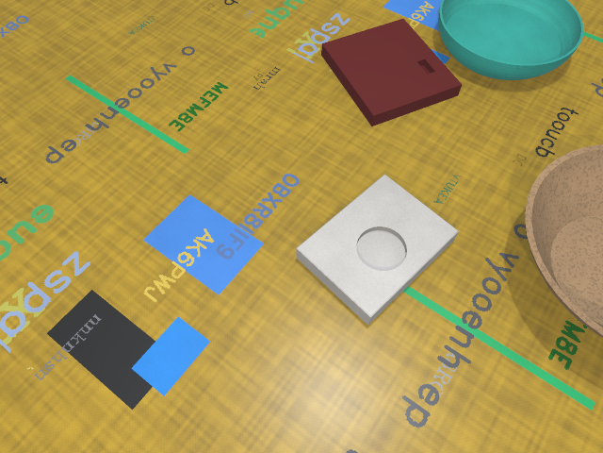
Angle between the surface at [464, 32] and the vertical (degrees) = 90
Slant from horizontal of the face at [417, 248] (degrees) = 0
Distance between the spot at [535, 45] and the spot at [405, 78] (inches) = 4
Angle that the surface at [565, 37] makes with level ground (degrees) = 60
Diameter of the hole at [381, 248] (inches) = 1
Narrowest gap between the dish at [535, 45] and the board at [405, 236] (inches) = 4
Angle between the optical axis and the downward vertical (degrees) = 31
